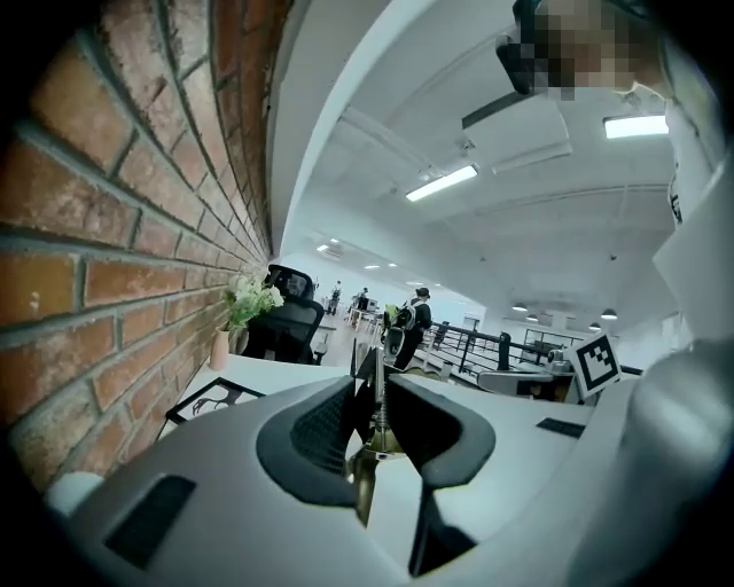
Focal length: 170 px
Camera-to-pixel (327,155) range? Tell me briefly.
Close to 2.04 metres.

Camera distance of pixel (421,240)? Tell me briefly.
I'd estimate 3.68 metres.

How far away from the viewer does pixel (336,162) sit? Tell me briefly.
Roughly 2.18 metres.

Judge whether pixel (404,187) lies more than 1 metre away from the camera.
yes

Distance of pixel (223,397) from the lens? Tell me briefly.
Looks like 0.30 metres.

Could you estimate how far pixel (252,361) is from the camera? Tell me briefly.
That's 0.54 metres.

